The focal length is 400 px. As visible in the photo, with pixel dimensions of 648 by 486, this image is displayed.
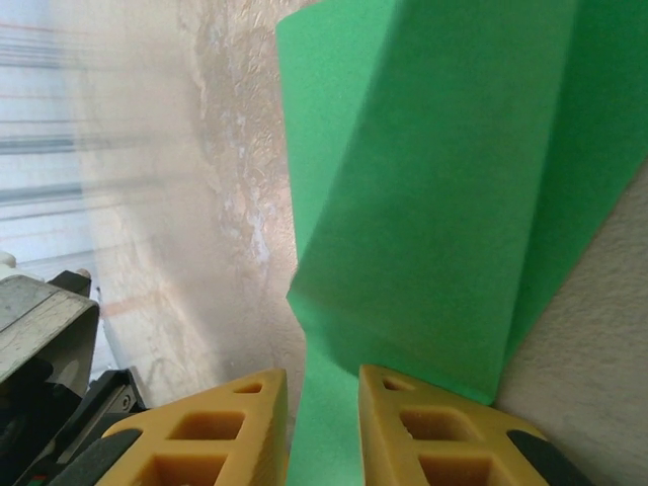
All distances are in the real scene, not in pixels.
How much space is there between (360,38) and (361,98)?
0.011 metres

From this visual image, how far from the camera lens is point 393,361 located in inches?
3.42

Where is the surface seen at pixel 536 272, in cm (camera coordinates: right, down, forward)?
(3.2, 0.5, 5.9)

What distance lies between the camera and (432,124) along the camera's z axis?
0.066m

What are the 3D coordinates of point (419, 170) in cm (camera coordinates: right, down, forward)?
(1.7, -1.2, 7.0)

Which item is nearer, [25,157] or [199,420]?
[199,420]

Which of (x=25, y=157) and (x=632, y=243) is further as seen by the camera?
(x=25, y=157)

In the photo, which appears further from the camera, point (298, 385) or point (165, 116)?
point (165, 116)

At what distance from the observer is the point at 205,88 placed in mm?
149

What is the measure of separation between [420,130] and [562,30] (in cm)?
2.4

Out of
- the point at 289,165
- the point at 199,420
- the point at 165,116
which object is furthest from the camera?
the point at 165,116

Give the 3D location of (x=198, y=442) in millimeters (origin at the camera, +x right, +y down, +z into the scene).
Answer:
(-19, 31, 61)

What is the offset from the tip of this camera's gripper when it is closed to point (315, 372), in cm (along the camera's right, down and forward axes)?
(-0.2, 0.2, 1.6)

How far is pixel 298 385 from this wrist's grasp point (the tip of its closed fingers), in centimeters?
4.3

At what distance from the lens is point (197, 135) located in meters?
0.164

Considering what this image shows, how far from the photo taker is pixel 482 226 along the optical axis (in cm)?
6.3

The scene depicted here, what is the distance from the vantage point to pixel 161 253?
254 millimetres

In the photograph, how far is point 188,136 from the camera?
17.3 cm

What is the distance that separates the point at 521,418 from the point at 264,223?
0.295ft

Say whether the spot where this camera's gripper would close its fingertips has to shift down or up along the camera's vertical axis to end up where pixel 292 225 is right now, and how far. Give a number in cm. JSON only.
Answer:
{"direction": "up", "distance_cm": 3.8}

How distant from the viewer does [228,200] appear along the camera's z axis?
15.1 cm

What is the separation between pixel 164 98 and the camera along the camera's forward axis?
190 mm

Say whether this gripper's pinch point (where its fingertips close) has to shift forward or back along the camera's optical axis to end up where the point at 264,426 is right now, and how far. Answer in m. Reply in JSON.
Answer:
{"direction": "back", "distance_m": 0.028}

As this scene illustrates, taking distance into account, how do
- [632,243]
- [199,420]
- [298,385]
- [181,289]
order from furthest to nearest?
[181,289]
[298,385]
[199,420]
[632,243]

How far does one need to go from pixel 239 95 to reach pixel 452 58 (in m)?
0.084

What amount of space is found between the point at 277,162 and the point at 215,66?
50 millimetres

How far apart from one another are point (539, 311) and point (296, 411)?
0.101 meters
